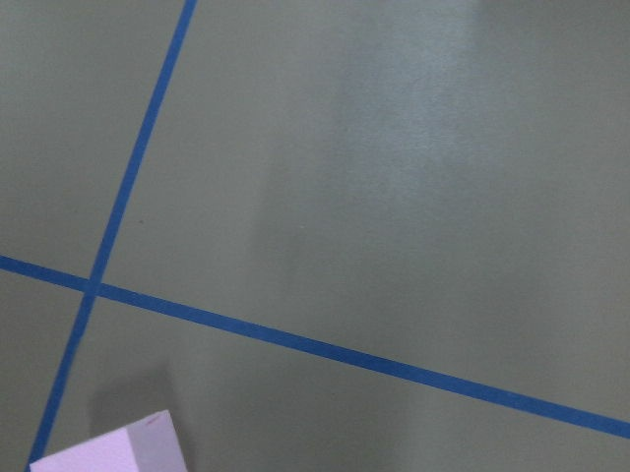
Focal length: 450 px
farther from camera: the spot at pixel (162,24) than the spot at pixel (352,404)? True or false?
true
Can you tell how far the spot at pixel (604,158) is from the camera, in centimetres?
33.2 cm
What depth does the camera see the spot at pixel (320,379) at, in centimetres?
31.6 cm
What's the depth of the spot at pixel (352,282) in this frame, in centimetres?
32.8 cm
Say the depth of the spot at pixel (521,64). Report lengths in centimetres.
35.1 cm
